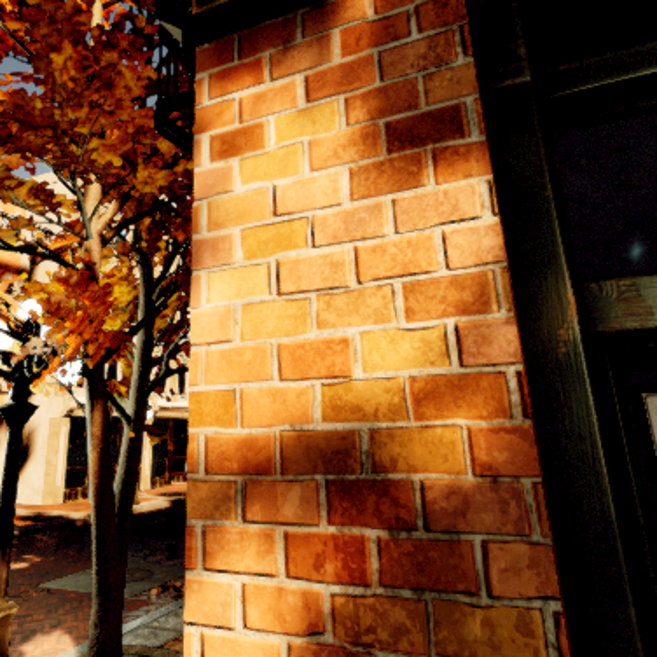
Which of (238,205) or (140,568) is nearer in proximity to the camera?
(238,205)

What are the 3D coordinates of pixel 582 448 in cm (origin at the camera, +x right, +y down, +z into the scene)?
(51, 23, 125)

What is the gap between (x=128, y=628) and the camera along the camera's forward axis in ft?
24.4

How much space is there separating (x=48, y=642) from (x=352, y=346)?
26.3 feet

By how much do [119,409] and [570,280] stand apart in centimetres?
585

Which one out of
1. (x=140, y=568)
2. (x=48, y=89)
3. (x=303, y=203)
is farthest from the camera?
(x=140, y=568)

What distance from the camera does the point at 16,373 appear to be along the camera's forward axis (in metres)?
5.53

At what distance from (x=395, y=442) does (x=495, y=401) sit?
23cm

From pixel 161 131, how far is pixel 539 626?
3021 mm

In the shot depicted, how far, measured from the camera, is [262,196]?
1.50 meters

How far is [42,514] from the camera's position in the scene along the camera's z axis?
17.8 m

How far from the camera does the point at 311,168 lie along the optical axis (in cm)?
146

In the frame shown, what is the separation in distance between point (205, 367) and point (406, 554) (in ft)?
2.12

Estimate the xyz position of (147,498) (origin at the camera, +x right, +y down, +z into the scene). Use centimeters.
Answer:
(-690, 625, 2176)

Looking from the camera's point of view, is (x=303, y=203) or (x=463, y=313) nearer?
(x=463, y=313)

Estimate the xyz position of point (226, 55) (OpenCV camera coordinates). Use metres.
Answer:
(-0.32, -0.86, 1.62)

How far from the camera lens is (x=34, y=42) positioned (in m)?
3.59

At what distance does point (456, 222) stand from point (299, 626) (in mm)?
950

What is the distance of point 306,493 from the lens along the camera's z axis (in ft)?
4.42

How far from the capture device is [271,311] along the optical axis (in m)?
1.44

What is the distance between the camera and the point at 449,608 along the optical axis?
1213 millimetres

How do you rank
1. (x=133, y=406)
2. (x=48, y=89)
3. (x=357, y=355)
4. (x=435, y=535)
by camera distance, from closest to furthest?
(x=435, y=535), (x=357, y=355), (x=48, y=89), (x=133, y=406)

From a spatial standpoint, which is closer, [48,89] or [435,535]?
[435,535]
